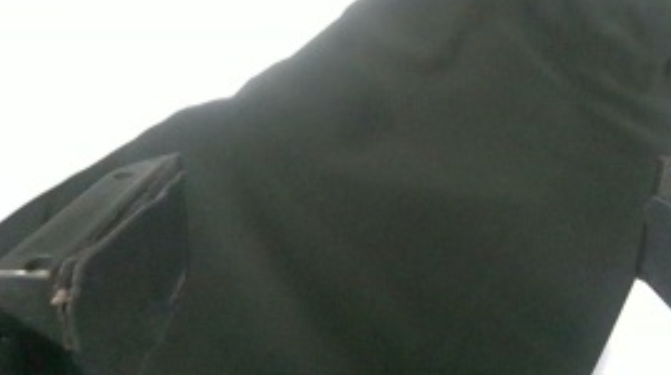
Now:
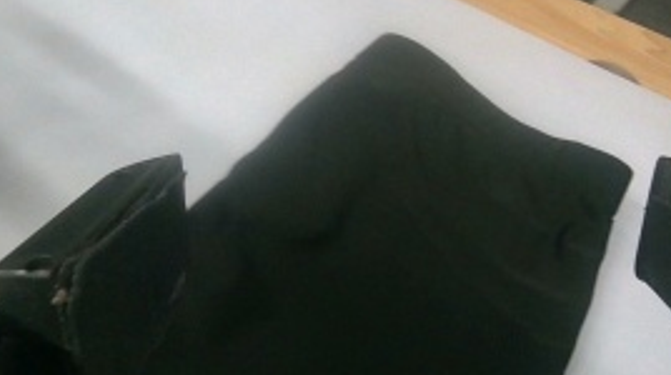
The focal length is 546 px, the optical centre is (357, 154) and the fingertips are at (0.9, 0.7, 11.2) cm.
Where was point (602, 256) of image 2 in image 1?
out of view
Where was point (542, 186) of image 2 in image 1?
[649, 21]
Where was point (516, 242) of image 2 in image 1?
[626, 69]
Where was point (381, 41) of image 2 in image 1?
out of view
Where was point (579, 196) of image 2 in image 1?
out of view
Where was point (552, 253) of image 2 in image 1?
[662, 77]
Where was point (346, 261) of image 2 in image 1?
[464, 81]
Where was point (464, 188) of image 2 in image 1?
[571, 24]
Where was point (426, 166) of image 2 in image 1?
[533, 5]
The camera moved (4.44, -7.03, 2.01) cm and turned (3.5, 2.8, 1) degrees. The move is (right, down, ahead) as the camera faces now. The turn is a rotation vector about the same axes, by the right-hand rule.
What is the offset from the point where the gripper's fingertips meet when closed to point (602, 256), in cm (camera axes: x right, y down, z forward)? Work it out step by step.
Same point in image 1: out of view, so can't triangulate
Depth by eye ≈ 25.5 cm
Right of the camera = (x - centre x) × depth / focal length = (602 - 357) × 25.5 / 546 = 11.4 cm
Down from the camera = (y - centre y) × depth / focal length = (256 - 154) × 25.5 / 546 = 4.8 cm
Offset = (right, down, depth) - fingertips = (11.4, 4.8, 25.5) - (0.9, 0.7, 11.2) = (10.5, 4.1, 14.3) cm
Between the fingers? no
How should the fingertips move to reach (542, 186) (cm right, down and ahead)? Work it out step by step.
Same point in image 1: (649, 21)
Lens distortion: small
With the camera's turn undone = (649, 21) rotated by (-3.5, -2.8, -1) degrees = (610, 54)
Disparity in y = 54 - 186 = -132 px
Pixels from centre = 54 - 154 = -100 px
Depth = (focal length × move down - pixels from centre × move ahead) / disparity = (546 × (-7.03) - (-100) × 2.01) / (-132) = (-3838.38 - (-201)) / (-132) = -3637.38 / (-132) = 27.6 cm
Right of the camera = (x - centre x) × depth / focal length = (542 - 357) × 27.6 / 546 = 9.4 cm
Down from the camera = (y - centre y) × depth / focal length = (186 - 154) × 27.6 / 546 = 1.6 cm
Offset = (right, down, depth) - fingertips = (9.4, 1.6, 27.6) - (0.9, 0.7, 11.2) = (8.5, 0.9, 16.4) cm
Between the fingers? no
